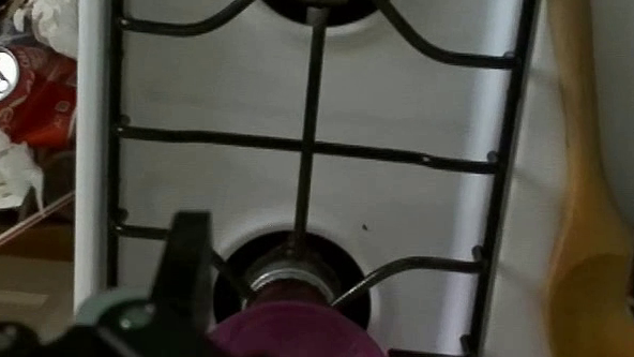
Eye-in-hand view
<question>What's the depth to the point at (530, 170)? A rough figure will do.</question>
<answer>Measured from the camera, the point at (530, 170) is 452 mm away.</answer>
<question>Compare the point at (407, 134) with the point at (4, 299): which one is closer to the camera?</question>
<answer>Out of the point at (407, 134) and the point at (4, 299), closest to the camera is the point at (407, 134).</answer>
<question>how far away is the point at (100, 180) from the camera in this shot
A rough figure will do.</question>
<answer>The point at (100, 180) is at a depth of 460 mm.</answer>
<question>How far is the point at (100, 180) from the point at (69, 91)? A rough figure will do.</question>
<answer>The point at (100, 180) and the point at (69, 91) sit about 300 mm from each other.</answer>
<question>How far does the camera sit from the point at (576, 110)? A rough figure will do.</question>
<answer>The point at (576, 110) is at a depth of 431 mm.</answer>
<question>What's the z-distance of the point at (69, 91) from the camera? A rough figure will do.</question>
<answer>The scene depth at the point at (69, 91) is 728 mm.</answer>
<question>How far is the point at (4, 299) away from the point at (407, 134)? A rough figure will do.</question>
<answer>The actual distance between the point at (4, 299) and the point at (407, 134) is close to 1084 mm.</answer>
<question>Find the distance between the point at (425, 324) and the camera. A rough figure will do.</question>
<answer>Along the camera's viewing axis, the point at (425, 324) is 504 mm out.</answer>
